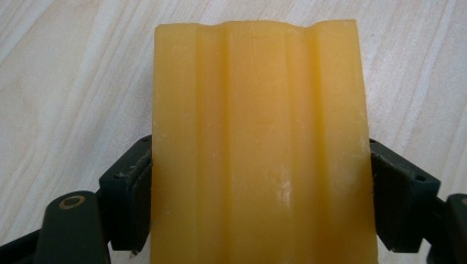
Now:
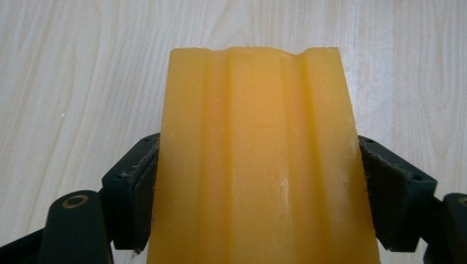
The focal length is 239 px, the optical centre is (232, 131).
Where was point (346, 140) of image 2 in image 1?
moved
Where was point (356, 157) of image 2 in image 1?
moved
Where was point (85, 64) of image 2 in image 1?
out of view
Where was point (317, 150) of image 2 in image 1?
moved
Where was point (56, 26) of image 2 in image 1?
out of view
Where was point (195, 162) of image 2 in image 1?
moved
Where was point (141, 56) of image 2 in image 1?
out of view
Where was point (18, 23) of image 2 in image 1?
out of view
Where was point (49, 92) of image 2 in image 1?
out of view
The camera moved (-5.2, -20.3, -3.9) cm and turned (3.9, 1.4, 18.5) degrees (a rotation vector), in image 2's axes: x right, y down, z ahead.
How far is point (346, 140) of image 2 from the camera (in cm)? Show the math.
Match in image 1: it moved, so can't triangulate
Depth by eye ~ 8.0 cm
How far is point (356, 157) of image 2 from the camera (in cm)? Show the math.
Match in image 1: it moved, so can't triangulate
Depth by eye ~ 7.9 cm
